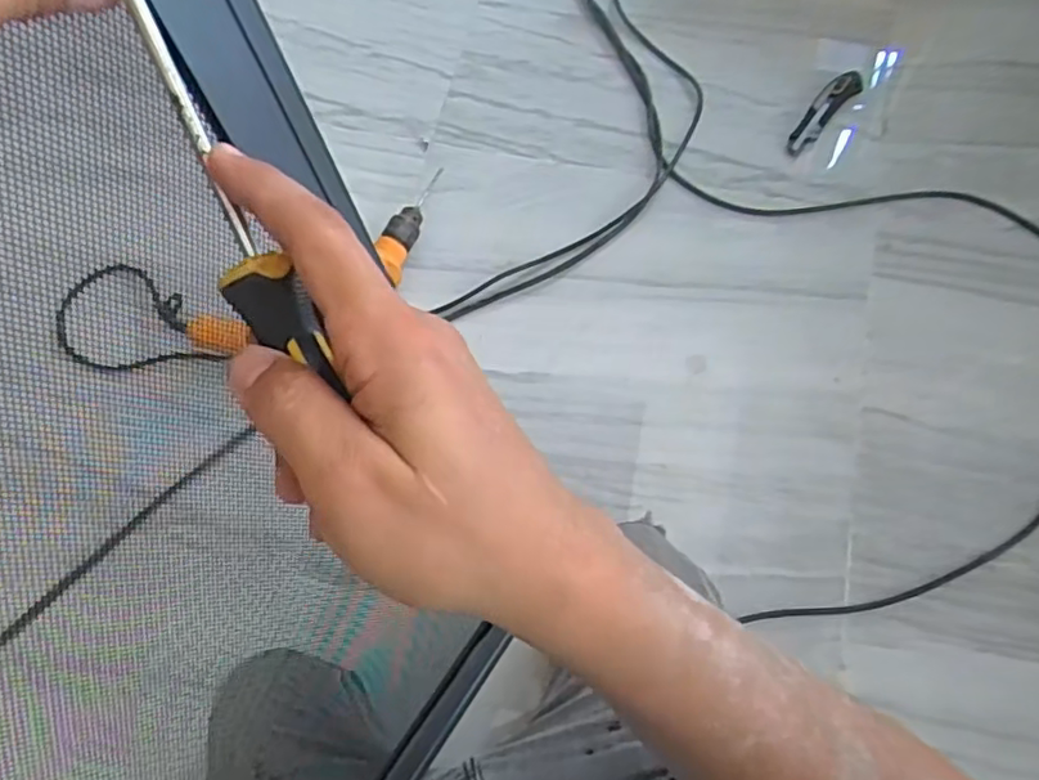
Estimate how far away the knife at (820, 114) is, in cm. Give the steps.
Edge pixels: (859, 72), (786, 150)
True size parallel to the image plane ≈ 14.7 cm
Apparent size = √((859 - 786)² + (150 - 72)²) = 107 px
Focal length ≈ 740 px
Distance from the camera = focal length · true size / apparent size = 740 · 14.7 / 107 = 101.7 cm
